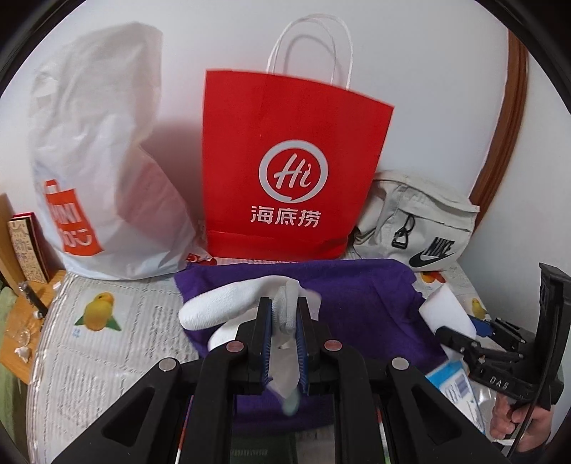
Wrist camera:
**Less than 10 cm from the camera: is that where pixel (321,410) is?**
no

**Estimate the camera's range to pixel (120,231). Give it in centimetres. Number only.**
18.8

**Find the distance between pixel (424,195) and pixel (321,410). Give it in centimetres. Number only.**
35.5

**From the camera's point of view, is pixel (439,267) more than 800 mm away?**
no

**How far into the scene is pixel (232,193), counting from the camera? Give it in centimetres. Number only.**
27.0

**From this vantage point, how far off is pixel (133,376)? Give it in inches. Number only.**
7.0

